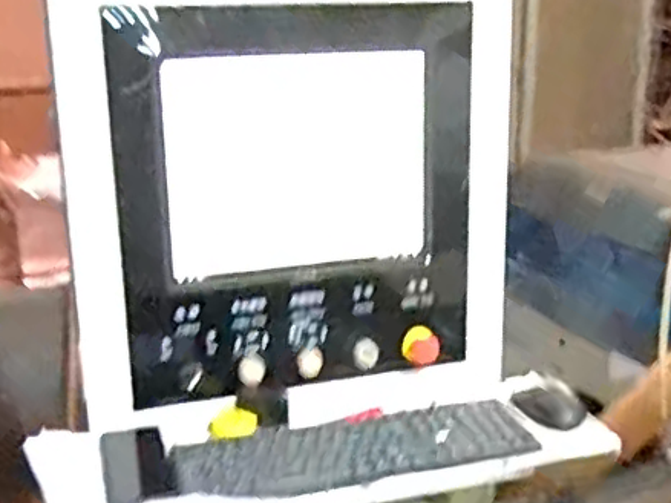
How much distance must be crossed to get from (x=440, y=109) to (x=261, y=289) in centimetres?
33.4

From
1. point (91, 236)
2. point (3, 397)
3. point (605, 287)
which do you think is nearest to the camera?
point (91, 236)

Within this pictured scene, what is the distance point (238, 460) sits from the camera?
1.000 m

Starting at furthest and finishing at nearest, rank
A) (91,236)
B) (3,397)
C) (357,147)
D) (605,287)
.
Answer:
(3,397)
(605,287)
(357,147)
(91,236)

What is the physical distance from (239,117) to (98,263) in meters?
0.248

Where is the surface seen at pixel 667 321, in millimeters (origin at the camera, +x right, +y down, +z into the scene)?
(534, 112, 1410)

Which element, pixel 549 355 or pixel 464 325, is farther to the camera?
pixel 549 355

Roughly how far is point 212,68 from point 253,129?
91mm

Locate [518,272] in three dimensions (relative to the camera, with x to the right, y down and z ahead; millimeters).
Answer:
(410, 46, 1956)

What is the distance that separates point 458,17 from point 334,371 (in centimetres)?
49.2

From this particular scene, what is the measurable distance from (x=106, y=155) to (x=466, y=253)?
19.60 inches

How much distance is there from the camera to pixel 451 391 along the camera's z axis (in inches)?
47.89

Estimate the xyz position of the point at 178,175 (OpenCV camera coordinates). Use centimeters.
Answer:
(-19.4, -9.3, 106.8)

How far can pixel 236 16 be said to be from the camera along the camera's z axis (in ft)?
3.434

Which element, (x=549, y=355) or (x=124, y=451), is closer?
(x=124, y=451)

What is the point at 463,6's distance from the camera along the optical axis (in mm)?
1121

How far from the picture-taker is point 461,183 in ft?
3.858

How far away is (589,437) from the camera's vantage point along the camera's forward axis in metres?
1.052

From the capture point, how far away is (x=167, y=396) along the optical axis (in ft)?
3.642

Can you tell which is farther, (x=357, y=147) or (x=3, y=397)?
(x=3, y=397)

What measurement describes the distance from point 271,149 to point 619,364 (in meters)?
1.012

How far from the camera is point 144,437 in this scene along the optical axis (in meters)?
1.112

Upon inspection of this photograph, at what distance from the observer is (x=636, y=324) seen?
5.823 ft
